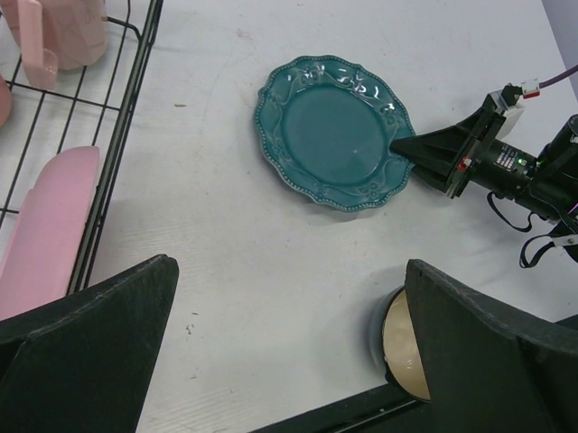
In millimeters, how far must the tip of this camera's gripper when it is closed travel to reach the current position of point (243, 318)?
268

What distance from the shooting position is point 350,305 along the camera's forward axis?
443 millimetres

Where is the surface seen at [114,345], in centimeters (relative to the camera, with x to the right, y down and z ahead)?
(-4.5, 3.4, 10.2)

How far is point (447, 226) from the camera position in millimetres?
517

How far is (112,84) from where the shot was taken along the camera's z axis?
1.350 feet

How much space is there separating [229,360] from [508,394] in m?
0.35

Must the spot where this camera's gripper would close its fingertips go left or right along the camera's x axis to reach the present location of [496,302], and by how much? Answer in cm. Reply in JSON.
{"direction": "right", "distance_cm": 5.2}

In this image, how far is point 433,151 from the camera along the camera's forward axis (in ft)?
1.51

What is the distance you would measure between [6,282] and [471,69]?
65.5 cm

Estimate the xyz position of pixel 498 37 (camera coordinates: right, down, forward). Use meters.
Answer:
(0.360, -0.307, 0.656)

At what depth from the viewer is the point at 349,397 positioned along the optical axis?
416mm

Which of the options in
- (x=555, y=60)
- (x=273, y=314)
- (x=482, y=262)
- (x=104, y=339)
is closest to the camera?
(x=104, y=339)

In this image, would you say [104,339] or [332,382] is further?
[332,382]

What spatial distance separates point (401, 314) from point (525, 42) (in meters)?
0.56

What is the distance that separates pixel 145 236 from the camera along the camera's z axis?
0.39 m

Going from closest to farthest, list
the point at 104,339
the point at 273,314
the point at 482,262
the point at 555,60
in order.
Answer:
the point at 104,339 → the point at 273,314 → the point at 482,262 → the point at 555,60

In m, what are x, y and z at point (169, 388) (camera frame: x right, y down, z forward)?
(-0.110, 0.159, 0.361)

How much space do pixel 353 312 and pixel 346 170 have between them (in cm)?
16.8

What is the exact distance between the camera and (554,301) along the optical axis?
553 millimetres

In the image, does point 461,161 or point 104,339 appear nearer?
point 104,339

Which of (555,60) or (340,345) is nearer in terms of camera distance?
(340,345)

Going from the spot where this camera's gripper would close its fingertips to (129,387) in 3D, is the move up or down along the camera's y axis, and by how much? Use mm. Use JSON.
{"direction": "down", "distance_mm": 30}

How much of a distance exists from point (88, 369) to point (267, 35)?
48.1 centimetres

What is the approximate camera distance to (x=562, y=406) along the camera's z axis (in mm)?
57

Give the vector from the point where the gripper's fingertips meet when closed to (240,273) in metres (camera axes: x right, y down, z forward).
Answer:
(-0.050, 0.041, 0.260)

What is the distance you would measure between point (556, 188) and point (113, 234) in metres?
0.46

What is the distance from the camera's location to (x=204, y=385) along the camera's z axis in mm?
372
